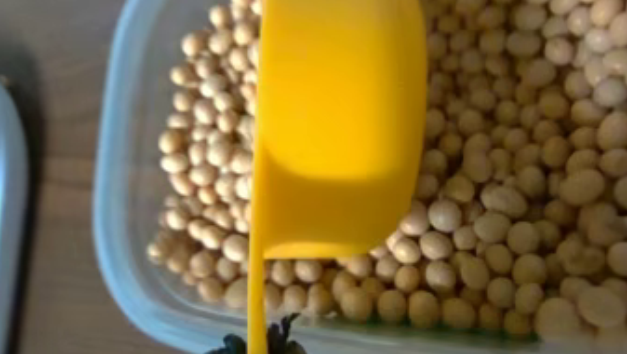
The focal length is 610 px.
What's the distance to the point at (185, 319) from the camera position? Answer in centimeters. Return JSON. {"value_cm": 14.6}
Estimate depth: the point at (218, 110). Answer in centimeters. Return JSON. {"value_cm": 17.4}
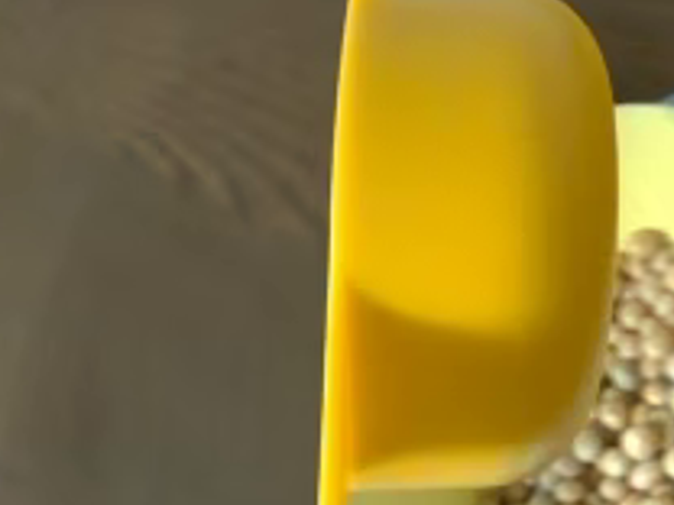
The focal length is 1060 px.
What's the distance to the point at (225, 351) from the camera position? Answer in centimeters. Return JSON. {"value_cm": 44.0}
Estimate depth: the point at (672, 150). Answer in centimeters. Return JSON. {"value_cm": 20.8}
